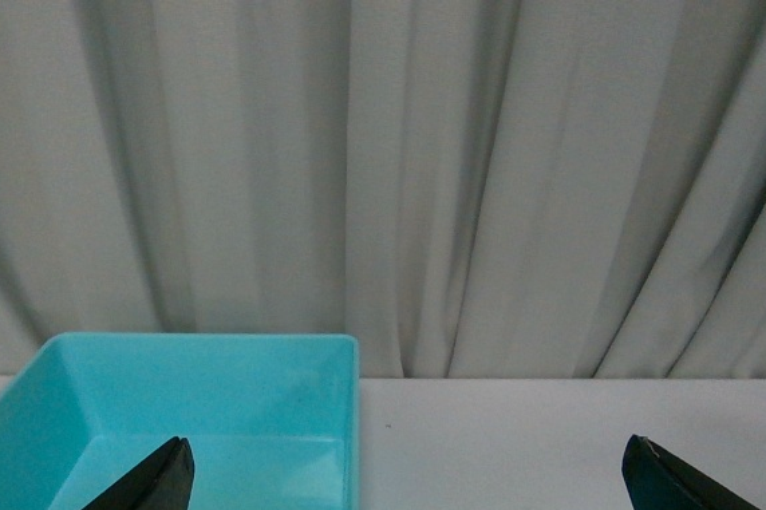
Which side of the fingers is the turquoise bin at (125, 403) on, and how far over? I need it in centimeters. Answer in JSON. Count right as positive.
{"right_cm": -20.0}
